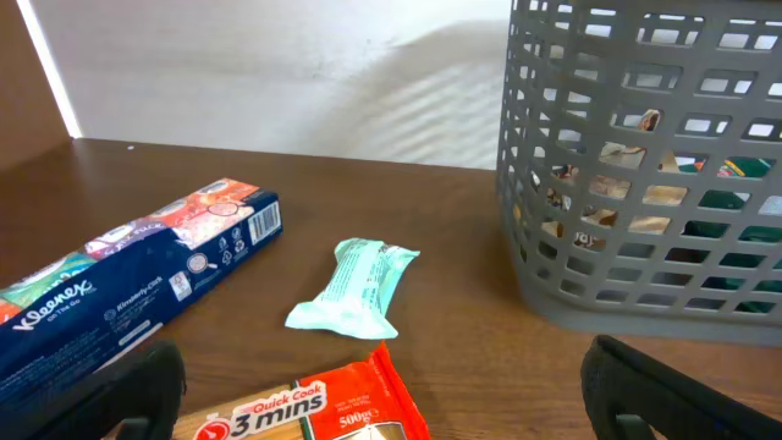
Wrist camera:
Rotate the picture 270 degrees clockwise. Does the pale teal bar wrapper end up above or below the blue Kleenex pack?
Options: above | below
Answer:
above
Told to pick the object farther left in the photo, which should the robot choose: the pale teal bar wrapper or the blue Kleenex pack?
Options: the pale teal bar wrapper | the blue Kleenex pack
Answer:
the blue Kleenex pack
